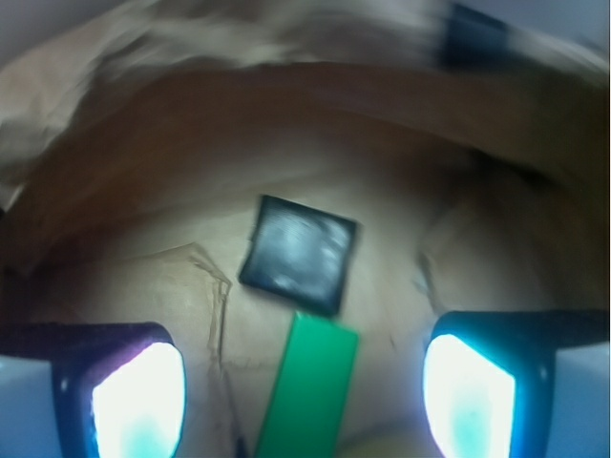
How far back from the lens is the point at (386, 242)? That's 15.8cm.
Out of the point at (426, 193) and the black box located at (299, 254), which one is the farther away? My answer is the point at (426, 193).
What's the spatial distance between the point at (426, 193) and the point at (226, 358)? Straight line: 12.8cm.
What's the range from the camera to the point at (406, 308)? 15.0cm from the camera.
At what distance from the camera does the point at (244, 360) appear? Roughly 14.1cm from the viewpoint.
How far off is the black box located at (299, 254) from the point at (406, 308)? About 6.0cm apart.
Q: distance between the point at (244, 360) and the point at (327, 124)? Somewhere around 11.5cm.
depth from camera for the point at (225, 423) Roughly 13.4cm.
